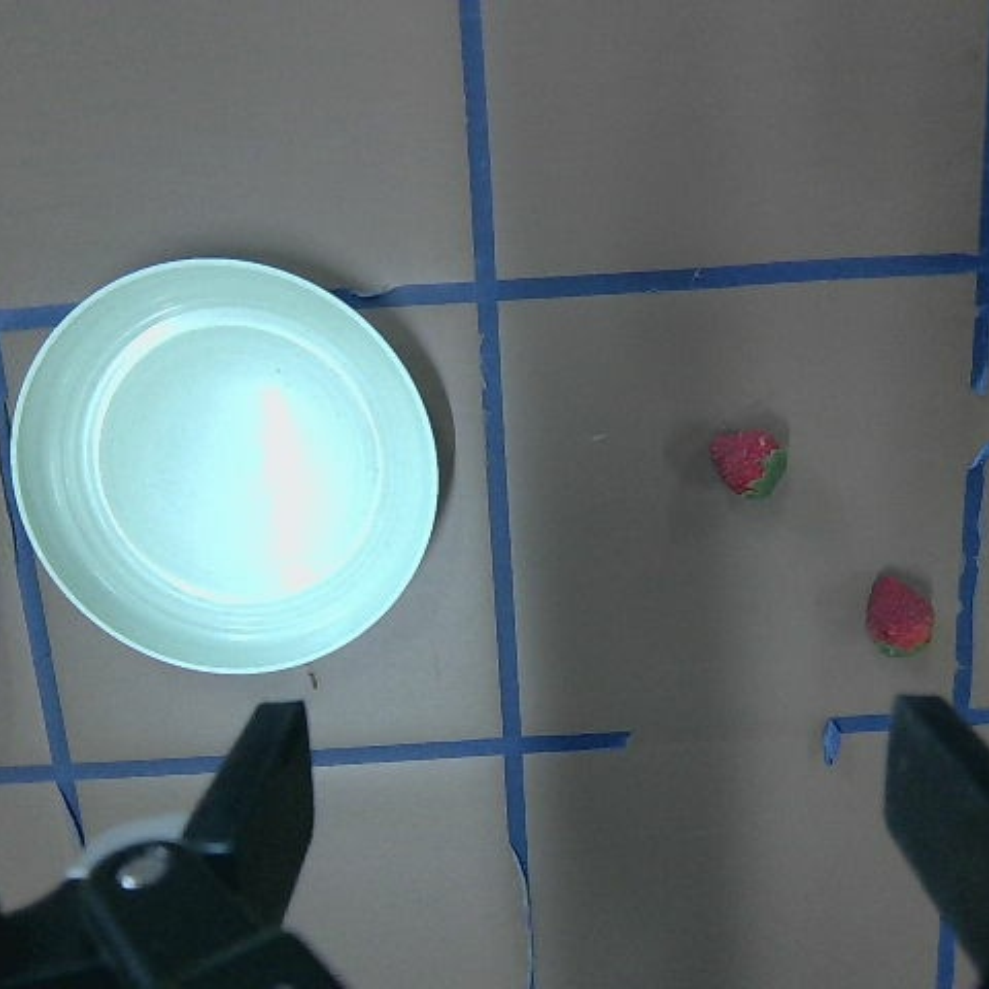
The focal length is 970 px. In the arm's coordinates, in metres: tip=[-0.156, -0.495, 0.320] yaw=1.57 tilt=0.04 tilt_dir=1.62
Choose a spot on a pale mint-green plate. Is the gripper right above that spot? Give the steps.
Pale mint-green plate: pixel (225, 462)
Spot straight below the gripper: (542, 437)
Gap right in the image ~ -0.153 m
Gap up in the image ~ -0.007 m
Image right, in the arm's axes = (cos(yaw), sin(yaw)) = (cos(1.57), sin(1.57)) = (0.001, 1.000)
Image up, in the arm's axes = (-sin(yaw), cos(yaw)) = (-1.000, 0.001)
Move = gap right * image right + gap up * image up = -0.153 * (0.001, 1.000) + (-0.007) * (-1.000, 0.001) = (0.007, -0.153) m
Goal = tip + move = (-0.156, -0.495) + (0.007, -0.153) = (-0.149, -0.648) m
Length of the move = sqrt(0.007**2 + (-0.153)**2) = 0.153 m
Lined up (within 0.02 m)? 0.153 >= 0.02, so no
